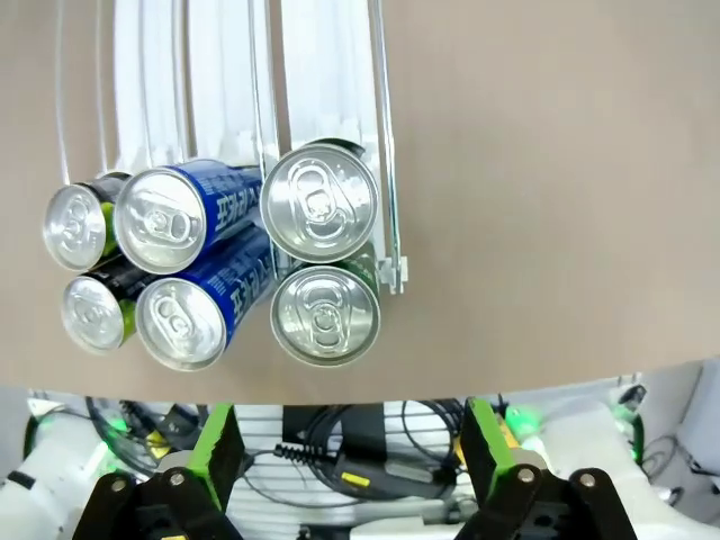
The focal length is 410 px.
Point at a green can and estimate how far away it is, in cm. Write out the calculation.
Pixel: (326, 304)
Endpoints: (273, 333), (378, 296)
Size in the image = √((378 − 273)² + (333 − 296)²) = 111 px
Physical size ≈ 5.3 cm
Distance from the camera = focal length × physical size / size in the image = 410 × 5.3 / 111 = 19.6 cm
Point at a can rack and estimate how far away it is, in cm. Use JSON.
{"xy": [188, 44], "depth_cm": 26.7}
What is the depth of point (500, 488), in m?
0.09
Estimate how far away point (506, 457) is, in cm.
10.1
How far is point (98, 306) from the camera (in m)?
0.21
